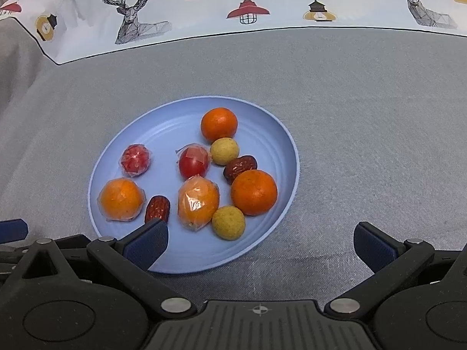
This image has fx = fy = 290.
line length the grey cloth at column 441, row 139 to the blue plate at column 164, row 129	31.9 centimetres
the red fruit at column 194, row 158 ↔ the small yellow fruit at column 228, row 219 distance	6.9 centimetres
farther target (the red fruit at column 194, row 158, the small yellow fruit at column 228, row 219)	the red fruit
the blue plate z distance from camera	31.2 centimetres
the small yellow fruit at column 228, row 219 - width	2.7 centimetres
